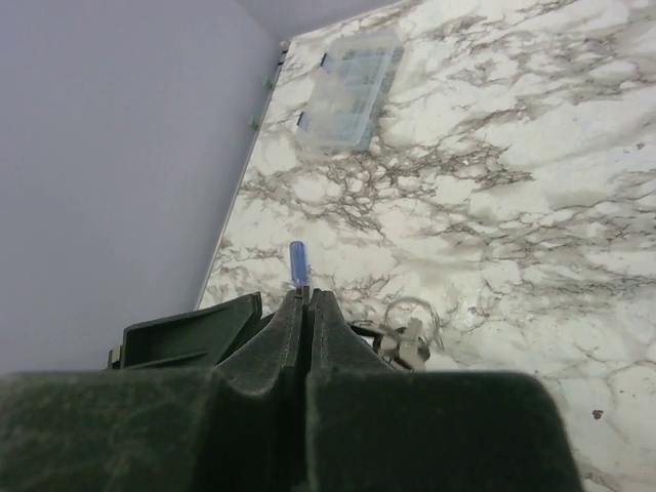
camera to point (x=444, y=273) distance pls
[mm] Point (x=444, y=273) has a depth from the camera of 502 mm.
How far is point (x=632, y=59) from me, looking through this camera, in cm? The distance from the camera to point (x=632, y=59) is 44.5 cm.
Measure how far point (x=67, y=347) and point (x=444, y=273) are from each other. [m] Point (x=67, y=347) and point (x=444, y=273) are 0.621 m apart.
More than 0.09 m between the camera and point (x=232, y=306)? yes
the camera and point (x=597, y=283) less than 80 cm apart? yes
